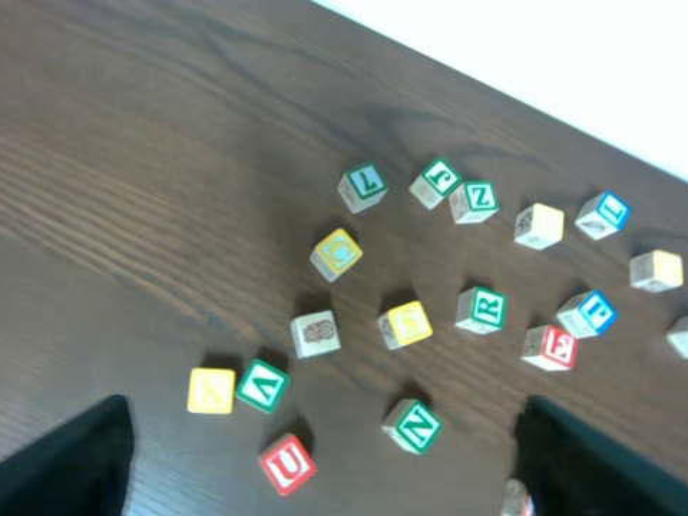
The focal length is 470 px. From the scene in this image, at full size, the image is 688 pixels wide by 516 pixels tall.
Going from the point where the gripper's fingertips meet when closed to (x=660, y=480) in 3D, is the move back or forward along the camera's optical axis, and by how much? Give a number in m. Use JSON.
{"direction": "back", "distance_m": 0.031}

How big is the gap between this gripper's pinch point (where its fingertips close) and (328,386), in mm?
293

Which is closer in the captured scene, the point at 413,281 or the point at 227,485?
the point at 227,485

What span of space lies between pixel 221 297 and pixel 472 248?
0.772ft

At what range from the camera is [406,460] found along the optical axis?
0.38m

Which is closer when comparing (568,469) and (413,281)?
(568,469)

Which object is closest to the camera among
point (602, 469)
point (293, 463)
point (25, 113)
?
point (602, 469)

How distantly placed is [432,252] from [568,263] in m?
0.14

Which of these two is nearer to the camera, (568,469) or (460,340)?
(568,469)

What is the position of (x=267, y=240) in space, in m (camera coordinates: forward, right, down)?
(0.403, -0.067, -0.016)

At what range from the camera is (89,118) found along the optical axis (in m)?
0.40

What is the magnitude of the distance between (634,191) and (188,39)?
1.607ft

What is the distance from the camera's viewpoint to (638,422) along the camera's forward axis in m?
0.43

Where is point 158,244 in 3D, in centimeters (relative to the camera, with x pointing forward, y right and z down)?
(38.0, -15.5, -1.1)

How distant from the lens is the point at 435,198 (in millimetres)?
429

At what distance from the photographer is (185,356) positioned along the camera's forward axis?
360 mm

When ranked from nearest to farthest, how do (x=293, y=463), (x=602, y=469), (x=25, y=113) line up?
(x=602, y=469), (x=293, y=463), (x=25, y=113)

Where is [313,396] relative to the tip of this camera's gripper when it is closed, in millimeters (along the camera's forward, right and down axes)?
(279, -20, 77)

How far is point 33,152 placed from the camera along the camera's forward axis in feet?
1.24

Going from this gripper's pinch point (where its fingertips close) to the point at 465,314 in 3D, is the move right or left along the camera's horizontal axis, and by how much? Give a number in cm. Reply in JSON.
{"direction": "right", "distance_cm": 10.9}

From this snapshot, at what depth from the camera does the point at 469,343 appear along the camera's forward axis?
41.8 centimetres

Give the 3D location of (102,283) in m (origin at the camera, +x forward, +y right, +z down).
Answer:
(0.361, -0.193, 0.020)

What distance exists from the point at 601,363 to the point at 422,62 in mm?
349

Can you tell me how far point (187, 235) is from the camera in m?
0.39

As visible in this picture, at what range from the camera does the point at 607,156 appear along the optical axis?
1.705ft

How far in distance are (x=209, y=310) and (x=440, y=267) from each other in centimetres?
20.9

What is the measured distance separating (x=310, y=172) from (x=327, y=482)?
26.4 cm
